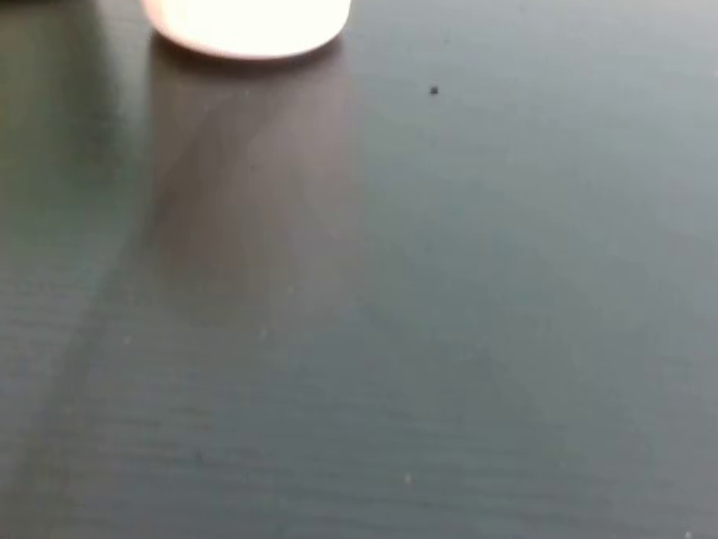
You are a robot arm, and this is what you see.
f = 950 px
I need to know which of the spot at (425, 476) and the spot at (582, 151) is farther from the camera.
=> spot at (582, 151)
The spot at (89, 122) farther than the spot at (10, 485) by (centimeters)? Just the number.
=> 8.4
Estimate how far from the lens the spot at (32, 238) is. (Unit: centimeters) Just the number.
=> 19.8
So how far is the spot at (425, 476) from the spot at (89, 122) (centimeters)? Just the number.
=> 12.7
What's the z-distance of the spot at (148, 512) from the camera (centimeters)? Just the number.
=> 14.8
